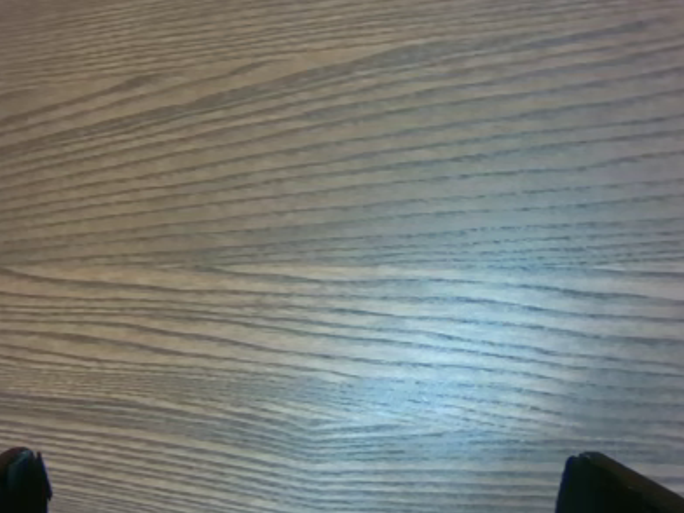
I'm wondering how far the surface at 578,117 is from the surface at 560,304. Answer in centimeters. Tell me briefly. About 8.9 cm apart.
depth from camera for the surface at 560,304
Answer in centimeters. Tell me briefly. Somewhere near 25.0 cm.
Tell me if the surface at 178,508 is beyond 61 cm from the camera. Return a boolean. false
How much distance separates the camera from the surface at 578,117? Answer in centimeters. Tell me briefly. Looks like 27.1 cm.
